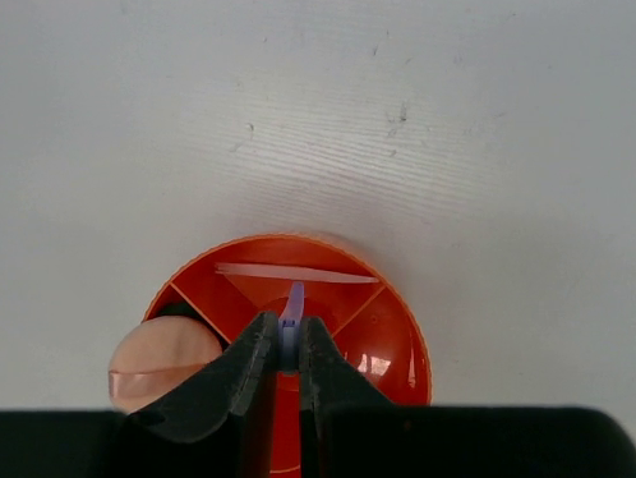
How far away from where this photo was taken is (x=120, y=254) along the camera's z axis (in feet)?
1.10

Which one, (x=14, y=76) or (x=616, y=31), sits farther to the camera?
(x=14, y=76)

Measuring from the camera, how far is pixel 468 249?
317 millimetres

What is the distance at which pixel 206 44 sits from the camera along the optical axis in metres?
0.32

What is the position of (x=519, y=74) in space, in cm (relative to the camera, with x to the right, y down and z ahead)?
(12.1, -9.8, 30.6)

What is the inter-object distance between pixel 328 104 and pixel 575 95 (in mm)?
148

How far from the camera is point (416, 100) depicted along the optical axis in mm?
312

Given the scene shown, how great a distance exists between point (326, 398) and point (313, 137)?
25.4 centimetres

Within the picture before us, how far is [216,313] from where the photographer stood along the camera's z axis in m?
0.24

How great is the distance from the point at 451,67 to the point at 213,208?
172mm

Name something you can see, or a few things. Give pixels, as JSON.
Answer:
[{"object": "stick", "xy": [293, 302]}]

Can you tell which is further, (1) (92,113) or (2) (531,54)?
(1) (92,113)

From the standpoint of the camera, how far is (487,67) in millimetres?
308

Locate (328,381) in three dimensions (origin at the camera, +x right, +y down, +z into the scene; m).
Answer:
(0.002, 0.026, 0.090)

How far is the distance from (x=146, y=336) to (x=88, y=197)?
0.15 metres

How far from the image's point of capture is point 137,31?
32.2cm

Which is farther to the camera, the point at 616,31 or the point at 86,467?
the point at 616,31

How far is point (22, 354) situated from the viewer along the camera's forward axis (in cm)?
34.8
